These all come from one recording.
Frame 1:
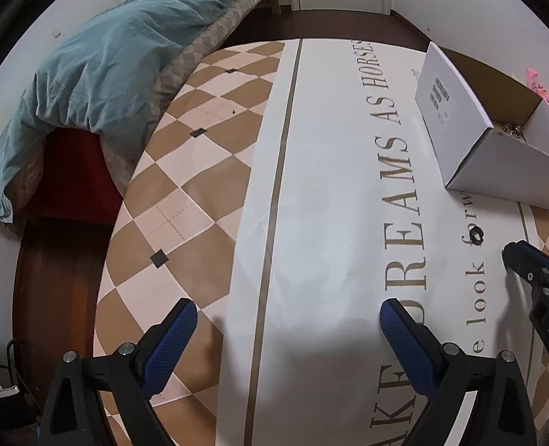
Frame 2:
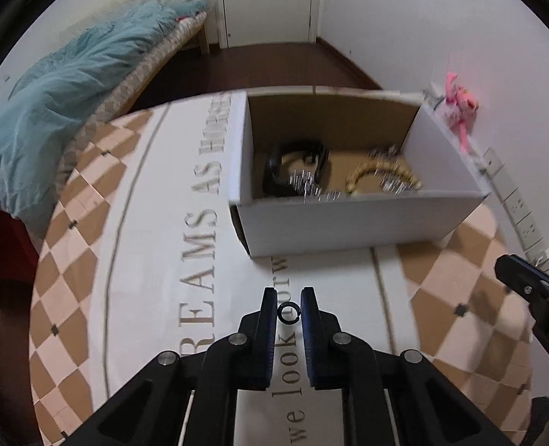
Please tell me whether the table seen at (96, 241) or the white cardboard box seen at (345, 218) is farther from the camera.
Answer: The table, by depth.
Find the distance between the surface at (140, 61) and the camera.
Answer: Its depth is about 51.7cm.
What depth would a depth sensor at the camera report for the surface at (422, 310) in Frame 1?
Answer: It's 11.4cm away.
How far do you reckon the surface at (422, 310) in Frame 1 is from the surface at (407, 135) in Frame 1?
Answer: roughly 14.4cm
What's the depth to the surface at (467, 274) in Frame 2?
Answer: 15.7cm, roughly.
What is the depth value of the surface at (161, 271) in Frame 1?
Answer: Approximately 15.3cm.
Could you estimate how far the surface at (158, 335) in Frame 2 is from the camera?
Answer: That's 14.3cm.
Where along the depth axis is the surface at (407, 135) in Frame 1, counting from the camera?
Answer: About 16.7cm.
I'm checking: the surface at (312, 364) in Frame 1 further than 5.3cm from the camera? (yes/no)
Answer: yes
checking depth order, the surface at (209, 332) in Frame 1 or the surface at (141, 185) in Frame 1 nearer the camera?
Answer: That would be the surface at (209, 332) in Frame 1.
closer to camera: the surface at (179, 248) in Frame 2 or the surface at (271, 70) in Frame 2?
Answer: Going with the surface at (179, 248) in Frame 2.
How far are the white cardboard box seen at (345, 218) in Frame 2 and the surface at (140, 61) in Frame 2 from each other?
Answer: My estimate is 80.7cm.
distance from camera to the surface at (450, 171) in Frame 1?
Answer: Depth: 13.3cm.
